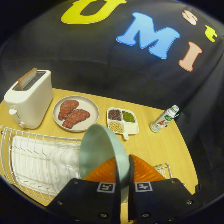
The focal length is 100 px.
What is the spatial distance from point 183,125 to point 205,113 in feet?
0.888

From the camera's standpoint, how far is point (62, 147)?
30.6 centimetres

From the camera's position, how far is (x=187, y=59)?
18.84 inches

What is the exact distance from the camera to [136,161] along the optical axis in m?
0.109

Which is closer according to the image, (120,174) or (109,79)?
(120,174)

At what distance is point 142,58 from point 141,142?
0.532m

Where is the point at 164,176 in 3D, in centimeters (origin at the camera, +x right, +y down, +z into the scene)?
(21.8, 32.3, 31.1)

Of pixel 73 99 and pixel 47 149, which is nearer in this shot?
pixel 47 149

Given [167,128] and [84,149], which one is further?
[167,128]

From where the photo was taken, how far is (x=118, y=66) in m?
0.539

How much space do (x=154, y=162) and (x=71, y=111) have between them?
1.460 feet

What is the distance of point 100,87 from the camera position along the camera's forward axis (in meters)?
0.643

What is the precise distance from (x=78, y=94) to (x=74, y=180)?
0.538 meters

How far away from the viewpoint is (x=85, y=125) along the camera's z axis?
0.403 metres

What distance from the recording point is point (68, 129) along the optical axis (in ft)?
1.152

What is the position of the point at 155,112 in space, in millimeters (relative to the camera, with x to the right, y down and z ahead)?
(300, -1, 663)

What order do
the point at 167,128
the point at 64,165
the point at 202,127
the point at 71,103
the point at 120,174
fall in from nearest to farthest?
the point at 120,174
the point at 64,165
the point at 71,103
the point at 167,128
the point at 202,127

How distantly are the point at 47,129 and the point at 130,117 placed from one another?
39.6cm

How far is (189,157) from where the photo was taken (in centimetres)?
42.3

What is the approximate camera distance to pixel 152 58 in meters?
0.501

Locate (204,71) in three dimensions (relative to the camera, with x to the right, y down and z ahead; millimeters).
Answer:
(764, -420, 529)

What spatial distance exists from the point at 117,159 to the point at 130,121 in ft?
1.314

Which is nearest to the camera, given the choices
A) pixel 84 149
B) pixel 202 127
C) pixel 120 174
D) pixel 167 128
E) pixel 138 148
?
pixel 120 174
